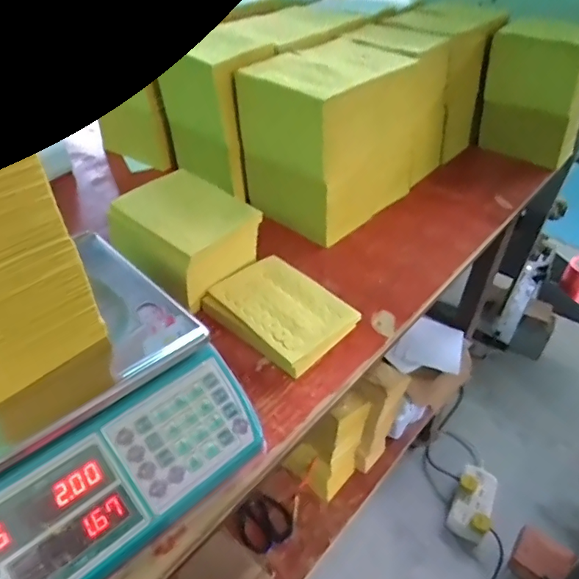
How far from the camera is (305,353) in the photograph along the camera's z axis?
556mm

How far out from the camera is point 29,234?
1.265ft

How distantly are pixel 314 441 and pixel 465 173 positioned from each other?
0.577 metres

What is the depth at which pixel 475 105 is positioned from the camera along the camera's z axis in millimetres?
921

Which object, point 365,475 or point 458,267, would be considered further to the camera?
point 365,475

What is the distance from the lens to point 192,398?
0.463 metres

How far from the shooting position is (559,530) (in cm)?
135.0

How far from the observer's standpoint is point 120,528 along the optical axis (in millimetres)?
402

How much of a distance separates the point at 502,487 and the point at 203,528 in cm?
121.8

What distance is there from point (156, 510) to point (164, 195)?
379 millimetres

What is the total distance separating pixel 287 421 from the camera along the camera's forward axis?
0.525 metres

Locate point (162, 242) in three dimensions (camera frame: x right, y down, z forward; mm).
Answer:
(-149, -56, 595)

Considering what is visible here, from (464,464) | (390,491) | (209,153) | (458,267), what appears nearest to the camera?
(458,267)

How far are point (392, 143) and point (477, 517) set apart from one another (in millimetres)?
1043

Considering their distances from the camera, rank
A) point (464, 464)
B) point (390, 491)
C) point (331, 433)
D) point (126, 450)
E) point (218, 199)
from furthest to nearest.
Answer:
point (464, 464) → point (390, 491) → point (331, 433) → point (218, 199) → point (126, 450)

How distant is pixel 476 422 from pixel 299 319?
1.146 meters

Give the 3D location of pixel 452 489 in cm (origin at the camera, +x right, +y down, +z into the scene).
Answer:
(44.5, 54.8, 138.0)

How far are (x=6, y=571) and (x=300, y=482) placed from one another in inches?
28.02

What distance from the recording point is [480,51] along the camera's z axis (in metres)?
0.849

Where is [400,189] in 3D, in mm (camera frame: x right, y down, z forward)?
(182, -165, 829)

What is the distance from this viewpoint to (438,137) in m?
0.897

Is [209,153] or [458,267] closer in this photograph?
[458,267]

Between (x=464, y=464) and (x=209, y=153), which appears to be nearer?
(x=209, y=153)
